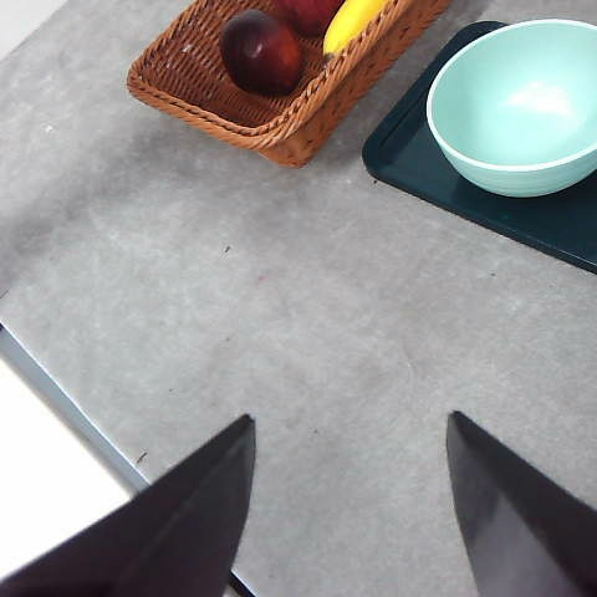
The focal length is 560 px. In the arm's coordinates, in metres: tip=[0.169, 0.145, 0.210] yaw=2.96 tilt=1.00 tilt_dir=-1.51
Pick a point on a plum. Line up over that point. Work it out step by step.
Plum: pixel (261, 52)
Going straight down, the gripper lands at: (480, 562)
Gap right in the image ≈ -0.113 m
Gap up in the image ≈ 0.353 m
Image right, in the arm's axes = (cos(yaw), sin(yaw)) = (cos(2.96), sin(2.96)) = (-0.984, 0.181)
Image up, in the arm's axes = (-sin(yaw), cos(yaw)) = (-0.181, -0.984)
Move = gap right · image right + gap up · image up = -0.113 · (-0.984, 0.181) + 0.353 · (-0.181, -0.984) = (0.047, -0.368) m
Target = tip + move = (0.169, 0.145) + (0.047, -0.368) = (0.216, -0.223) m
Length of the move = √(0.047² + (-0.368)²) = 0.371 m
Already lined up (within 0.02 m)? 0.371 ≥ 0.02, so no
